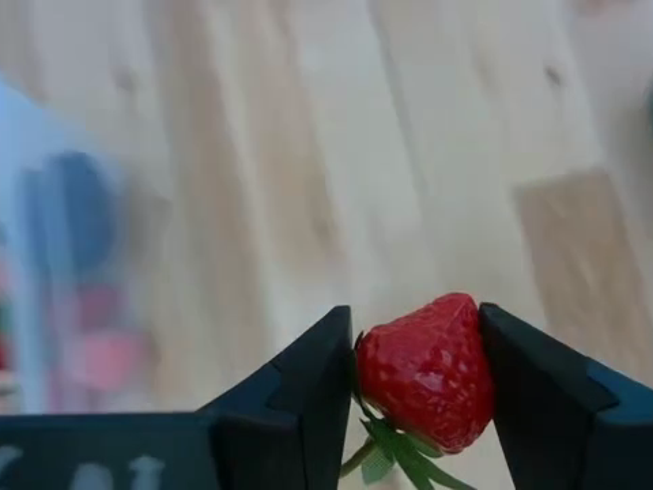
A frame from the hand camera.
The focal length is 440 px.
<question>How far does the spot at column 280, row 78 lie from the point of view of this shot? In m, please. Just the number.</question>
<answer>0.240</answer>
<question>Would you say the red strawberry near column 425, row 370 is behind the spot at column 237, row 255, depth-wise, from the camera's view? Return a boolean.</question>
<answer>False</answer>
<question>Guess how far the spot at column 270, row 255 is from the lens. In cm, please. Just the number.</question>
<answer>23.7</answer>
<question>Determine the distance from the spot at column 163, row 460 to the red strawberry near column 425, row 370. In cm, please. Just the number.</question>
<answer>5.5</answer>
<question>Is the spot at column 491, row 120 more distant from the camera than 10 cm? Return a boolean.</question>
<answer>True</answer>
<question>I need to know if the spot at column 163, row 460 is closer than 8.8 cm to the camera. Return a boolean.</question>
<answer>True</answer>
